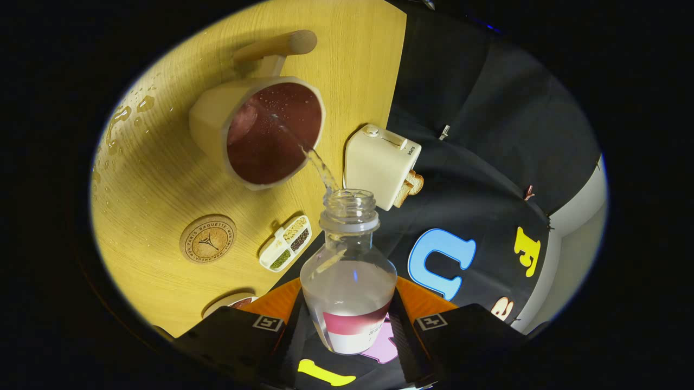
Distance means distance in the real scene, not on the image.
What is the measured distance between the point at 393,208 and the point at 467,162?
0.633 metres

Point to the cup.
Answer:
[259, 129]

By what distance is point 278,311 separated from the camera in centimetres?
8.1

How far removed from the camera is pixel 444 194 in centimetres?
76.0

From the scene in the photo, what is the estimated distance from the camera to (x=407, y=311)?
3.22 inches

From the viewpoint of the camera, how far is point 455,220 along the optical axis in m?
0.697

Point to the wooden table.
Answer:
(162, 179)

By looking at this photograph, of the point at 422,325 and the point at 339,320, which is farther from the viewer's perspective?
the point at 339,320

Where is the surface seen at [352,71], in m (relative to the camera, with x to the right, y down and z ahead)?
(0.003, -0.301, 0.261)

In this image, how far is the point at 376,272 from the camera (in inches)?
3.77

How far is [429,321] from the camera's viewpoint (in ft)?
0.208

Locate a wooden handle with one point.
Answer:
(276, 46)

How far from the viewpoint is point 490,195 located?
0.783 metres

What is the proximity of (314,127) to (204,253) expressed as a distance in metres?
0.236

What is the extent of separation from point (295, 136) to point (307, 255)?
0.557m

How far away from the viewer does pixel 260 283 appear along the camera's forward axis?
353 mm

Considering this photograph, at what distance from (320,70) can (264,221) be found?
310 mm

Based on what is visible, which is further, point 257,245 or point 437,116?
point 437,116

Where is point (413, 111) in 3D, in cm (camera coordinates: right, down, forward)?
(37.3, -62.5, 88.9)

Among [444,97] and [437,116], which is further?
[437,116]
